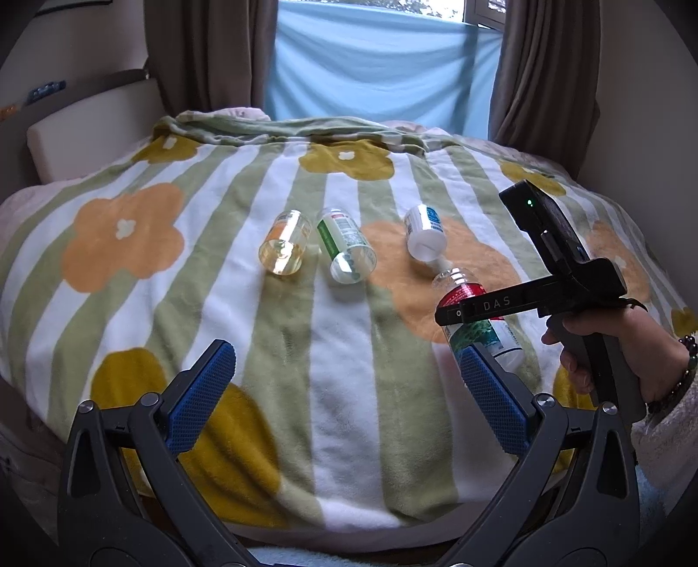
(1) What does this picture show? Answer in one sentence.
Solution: A gripper with blue pads faces a bed with a green and white striped flower blanket, where four bottles lie and a hand at the right holds a black device.
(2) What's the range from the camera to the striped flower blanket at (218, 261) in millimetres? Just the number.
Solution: 376
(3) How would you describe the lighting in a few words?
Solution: Dim indoor light, brighter at the window.
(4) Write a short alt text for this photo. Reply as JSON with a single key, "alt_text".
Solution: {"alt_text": "Four bottles lying on a striped, flowered blanket on a bed, with a hand holding a black device at the right"}
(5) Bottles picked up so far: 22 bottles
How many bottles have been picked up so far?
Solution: So far, 22 bottles have been picked up.
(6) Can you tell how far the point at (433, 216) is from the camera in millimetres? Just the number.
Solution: 406
